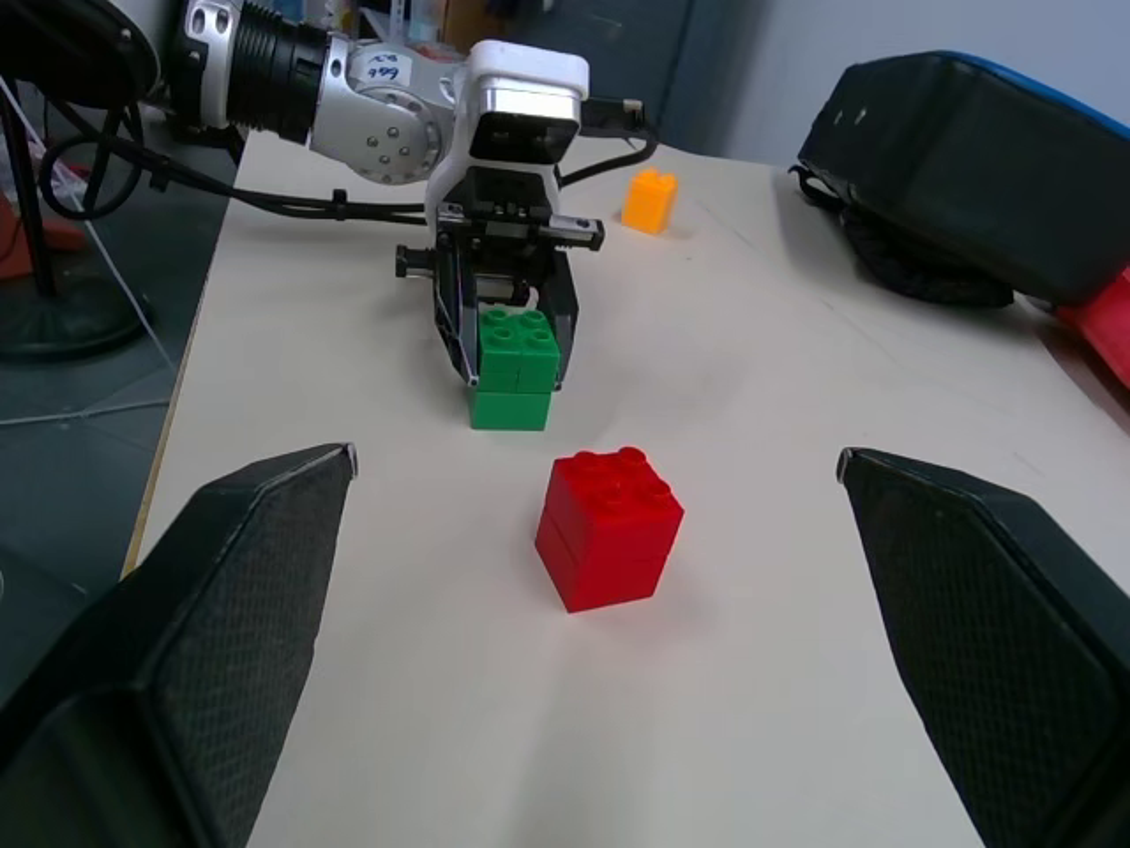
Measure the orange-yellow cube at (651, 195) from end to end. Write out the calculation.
Real span ≈ 4.7 cm
Opposite edges: (643, 230), (657, 172)
Span in the image = √((657 - 643)² + (230 - 172)²) = 60 px
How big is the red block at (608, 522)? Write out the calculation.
Real span ≈ 4.9 cm
Opposite edges: (595, 454), (624, 601)
Span in the image = √((624 - 595)² + (601 - 454)²) = 150 px
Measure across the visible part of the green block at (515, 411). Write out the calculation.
Real span ≈ 3.2 cm
Opposite edges: (471, 409), (547, 413)
Span in the image = √((547 - 471)² + (413 - 409)²) = 76 px
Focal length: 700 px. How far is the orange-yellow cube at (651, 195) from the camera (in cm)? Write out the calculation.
Distance = focal length × real span / span in the image = 700 × 4.7 / 60 = 54.8 cm
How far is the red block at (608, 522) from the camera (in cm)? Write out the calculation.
Distance = focal length × real span / span in the image = 700 × 4.9 / 150 = 22.9 cm
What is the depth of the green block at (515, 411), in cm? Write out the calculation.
Distance = focal length × real span / span in the image = 700 × 3.2 / 76 = 29.5 cm
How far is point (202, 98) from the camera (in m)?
0.336
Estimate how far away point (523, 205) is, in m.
0.316
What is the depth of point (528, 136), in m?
0.288
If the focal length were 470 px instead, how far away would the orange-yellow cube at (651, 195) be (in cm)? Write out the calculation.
Distance = focal length × real span / span in the image = 470 × 4.7 / 60 = 36.8 cm
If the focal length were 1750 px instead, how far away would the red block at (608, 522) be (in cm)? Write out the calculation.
Distance = focal length × real span / span in the image = 1750 × 4.9 / 150 = 57.2 cm
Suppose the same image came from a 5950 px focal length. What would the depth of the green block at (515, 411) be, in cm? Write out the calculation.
Distance = focal length × real span / span in the image = 5950 × 3.2 / 76 = 250.5 cm
